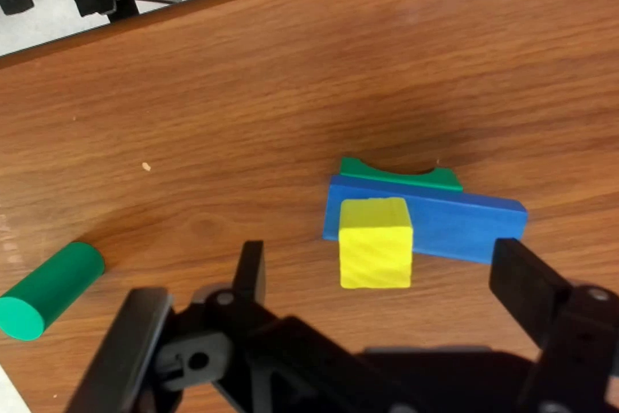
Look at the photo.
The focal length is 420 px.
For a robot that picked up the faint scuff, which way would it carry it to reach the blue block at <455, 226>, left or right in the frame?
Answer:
Right.
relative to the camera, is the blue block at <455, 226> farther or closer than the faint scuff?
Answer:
Closer.
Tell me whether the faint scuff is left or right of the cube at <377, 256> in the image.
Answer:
Left.
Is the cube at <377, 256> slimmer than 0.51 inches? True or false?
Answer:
False.
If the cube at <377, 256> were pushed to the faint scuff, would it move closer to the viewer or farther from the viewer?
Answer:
Farther.
